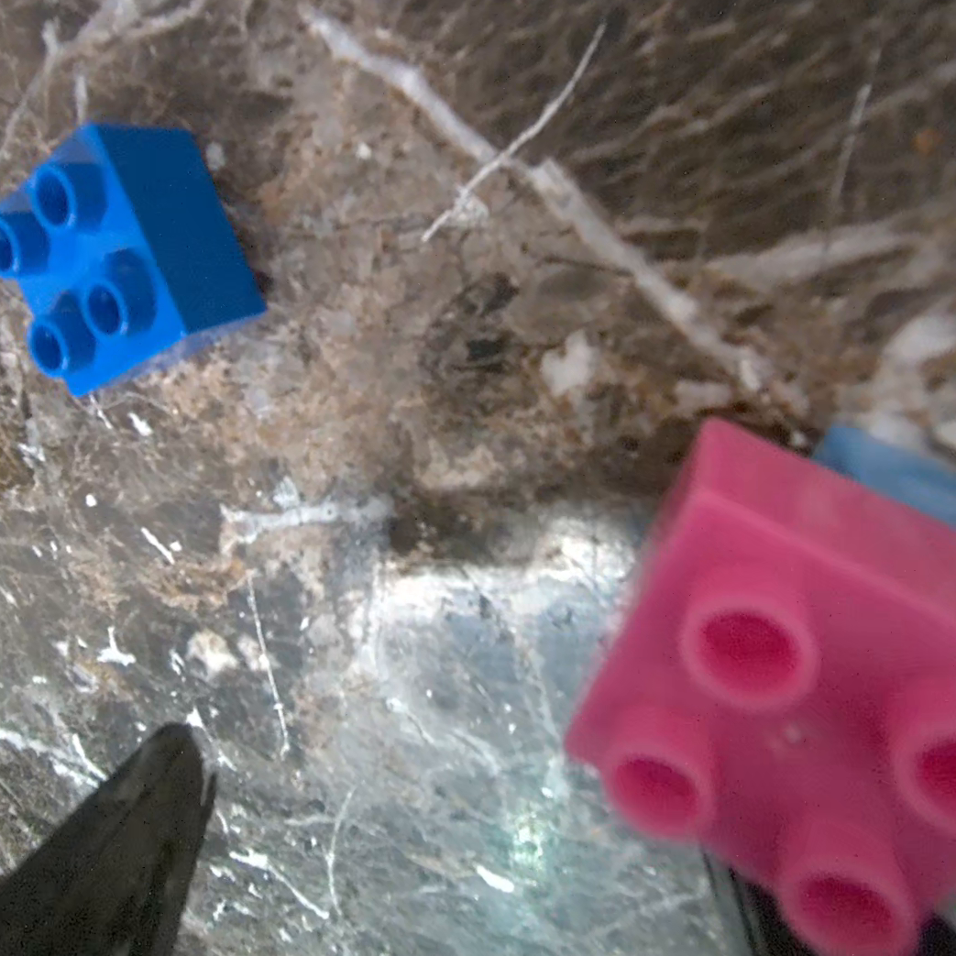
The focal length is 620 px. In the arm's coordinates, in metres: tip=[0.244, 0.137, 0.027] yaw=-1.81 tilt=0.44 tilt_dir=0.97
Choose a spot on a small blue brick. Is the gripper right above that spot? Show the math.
Small blue brick: at (111, 239)
Where the gripper would land: (494, 667)
Error right in the image ≈ -0.056 m
Error up in the image ≈ 0.070 m
Image right, in the arm's axes = (cos(yaw), sin(yaw)) = (cos(-1.81), sin(-1.81)) = (-0.237, -0.972)
Image up, in the arm's axes = (-sin(yaw), cos(yaw)) = (0.972, -0.237)
Move = error right · image right + error up · image up = -0.056 · (-0.237, -0.972) + 0.070 · (0.972, -0.237) = (0.081, 0.038) m
Goal = tip + move = (0.244, 0.137) + (0.081, 0.038) = (0.325, 0.175) m
Distance to move = √(0.081² + 0.038²) = 0.089 m
Lined up (within 0.02 m)? 0.089 ≥ 0.02, so no
